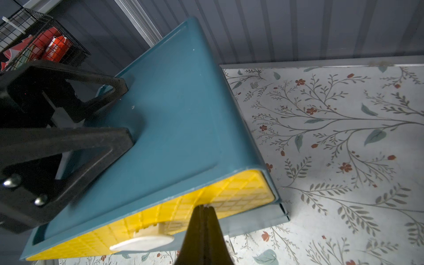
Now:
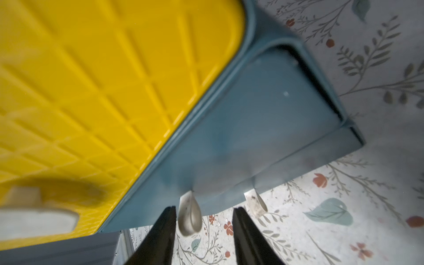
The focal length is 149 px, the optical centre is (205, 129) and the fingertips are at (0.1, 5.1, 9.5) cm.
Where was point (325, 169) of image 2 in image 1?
[269, 230]
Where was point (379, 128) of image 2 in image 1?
[297, 212]
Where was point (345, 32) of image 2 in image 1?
[290, 151]
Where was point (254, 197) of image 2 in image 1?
[228, 242]
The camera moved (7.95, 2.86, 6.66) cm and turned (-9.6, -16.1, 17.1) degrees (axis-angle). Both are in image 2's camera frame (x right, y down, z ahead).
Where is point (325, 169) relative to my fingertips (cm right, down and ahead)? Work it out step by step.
In image 1: (269, 230)
Lens distortion: small, but non-square pixels can throw off triangulation
Estimated depth ≈ 13.5 cm
Right of the camera ≈ 10.9 cm
Down from the camera ≈ 3.4 cm
From the fingertips = (right, down, depth) - fingertips = (10.9, 3.4, 13.5) - (0.1, 5.1, 9.5) = (10.8, -1.7, 4.0) cm
Is that point where the fingertips would close? no
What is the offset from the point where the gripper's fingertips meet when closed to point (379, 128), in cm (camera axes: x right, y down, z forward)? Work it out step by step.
In image 1: (297, 212)
Lens distortion: small, but non-square pixels can throw off triangulation
Estimated depth ≈ 11.5 cm
Right of the camera = (x - centre x) * depth / focal length = (379 - 205) * 11.5 / 149 = 13.4 cm
Down from the camera = (y - centre y) * depth / focal length = (128 - 129) * 11.5 / 149 = -0.1 cm
From the fingertips = (right, down, depth) - fingertips = (13.4, -0.1, 11.5) - (0.1, 5.1, 9.5) = (13.3, -5.2, 2.0) cm
Is that point where the fingertips would close? no
